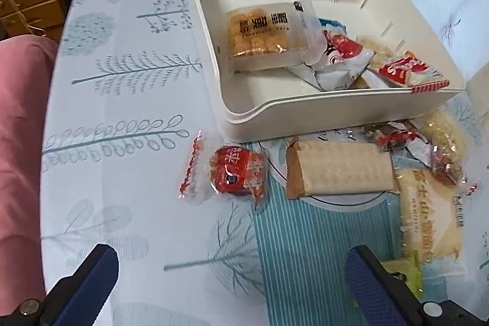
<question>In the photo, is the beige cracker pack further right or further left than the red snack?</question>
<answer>right</answer>
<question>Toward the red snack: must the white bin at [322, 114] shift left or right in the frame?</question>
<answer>left</answer>
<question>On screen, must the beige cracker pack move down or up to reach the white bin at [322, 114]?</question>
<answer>up</answer>
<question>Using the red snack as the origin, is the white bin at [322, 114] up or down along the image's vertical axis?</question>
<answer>up</answer>
